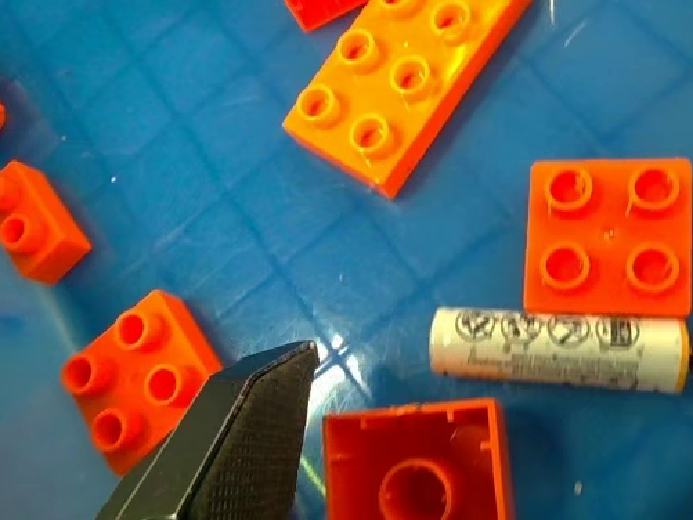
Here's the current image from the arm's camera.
1. Which would the camera see as farther away: the small silver-grey cylindrical battery or the wide bright-blue plastic tray?
wide bright-blue plastic tray
2. open gripper how much for the small silver-grey cylindrical battery (m)? Digits only.
0.013
3. Measure the small silver-grey cylindrical battery for me, longest side. (Unit: m) Digits only.
0.050
